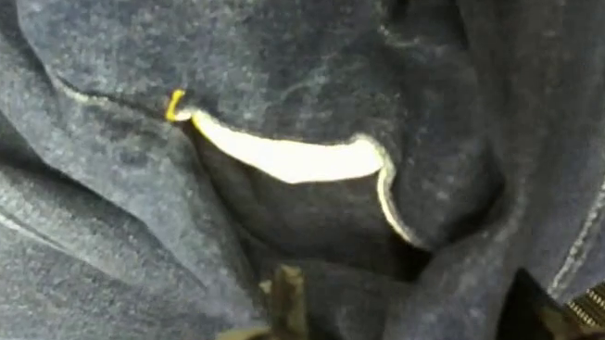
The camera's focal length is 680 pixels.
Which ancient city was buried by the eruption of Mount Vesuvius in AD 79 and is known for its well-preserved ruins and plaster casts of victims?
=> Pompeii
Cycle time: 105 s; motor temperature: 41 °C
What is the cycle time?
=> 105 s
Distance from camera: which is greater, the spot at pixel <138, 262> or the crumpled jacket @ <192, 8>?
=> That's the spot at pixel <138, 262>.
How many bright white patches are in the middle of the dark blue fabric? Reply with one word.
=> One
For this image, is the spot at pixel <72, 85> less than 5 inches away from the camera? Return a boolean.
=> false
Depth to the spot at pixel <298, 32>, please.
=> About 8 inches.
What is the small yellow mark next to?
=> It is next to the left end of the bright white strip on the dark blue fabric.
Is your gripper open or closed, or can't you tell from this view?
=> I can't tell from this view, because the gripper isn't clearly visible.
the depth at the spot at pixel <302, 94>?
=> Roughly 8 inches from the viewpoint.
